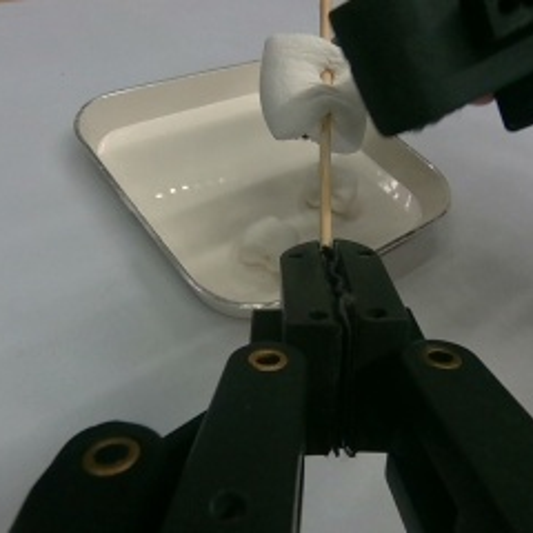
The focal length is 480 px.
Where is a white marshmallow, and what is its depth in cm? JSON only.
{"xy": [300, 98], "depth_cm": 14.5}
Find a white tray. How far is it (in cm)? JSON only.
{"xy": [203, 174], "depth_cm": 24.6}
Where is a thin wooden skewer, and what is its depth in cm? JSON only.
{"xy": [327, 127], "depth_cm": 15.7}
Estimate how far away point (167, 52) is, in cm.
31.7
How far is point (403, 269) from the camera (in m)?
0.232
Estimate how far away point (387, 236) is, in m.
0.242
